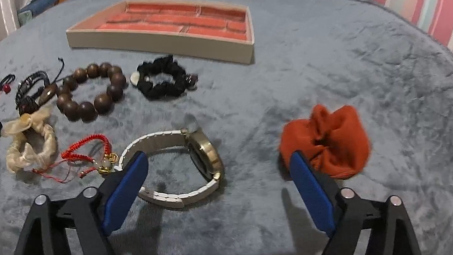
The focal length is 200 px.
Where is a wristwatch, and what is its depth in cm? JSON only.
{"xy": [203, 154], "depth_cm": 12.9}
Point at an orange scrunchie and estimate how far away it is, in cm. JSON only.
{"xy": [333, 141], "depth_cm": 12.2}
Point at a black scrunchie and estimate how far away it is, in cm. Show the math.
Location: (184, 81)
Opposite edges: (136, 85), (186, 73)
Apparent span = √((186 - 136)² + (85 - 73)²) = 51 px
Real span ≈ 5.9 cm
Distance = focal length · real span / apparent span = 200 · 5.9 / 51 = 23.1 cm
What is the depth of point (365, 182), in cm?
13.9
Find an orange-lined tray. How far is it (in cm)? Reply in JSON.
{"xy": [214, 30], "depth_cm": 36.7}
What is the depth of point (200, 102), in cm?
20.8
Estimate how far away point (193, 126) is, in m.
0.183
